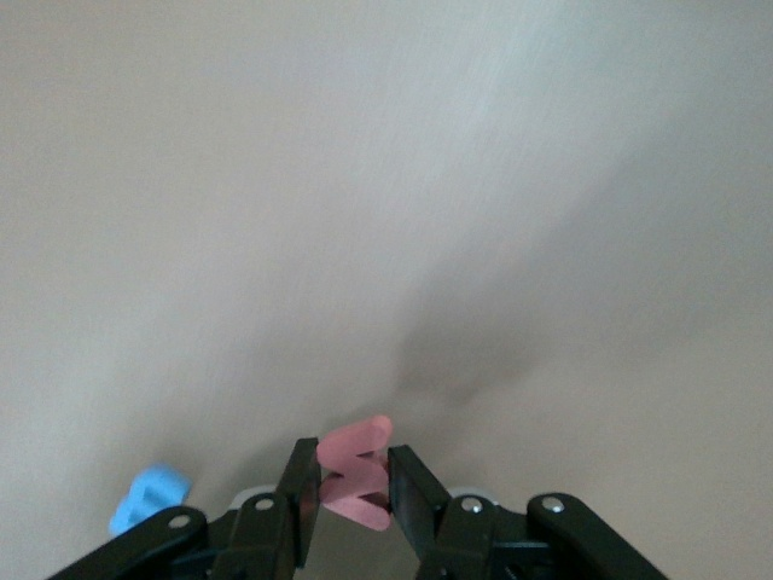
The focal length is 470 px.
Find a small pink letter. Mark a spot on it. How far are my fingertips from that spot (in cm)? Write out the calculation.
Where the fingertips would meet: pixel (358, 462), depth ~ 16.4 cm
Small pink letter: pixel (359, 475), depth ~ 15.3 cm
Forward = object depth - fingertip depth = 15.3 - 16.4 = -1.1 cm
Right of the fingertips ~ 0.1 cm
Down from the fingertips ~ 0.1 cm
Total distance = sqrt(forward**2 + right**2 + down**2) = sqrt((-1.1)**2 + 0.1**2 + 0.1**2) = 1.1 cm
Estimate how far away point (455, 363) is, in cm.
21.1
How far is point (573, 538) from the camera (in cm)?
9.8
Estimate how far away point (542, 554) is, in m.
0.097
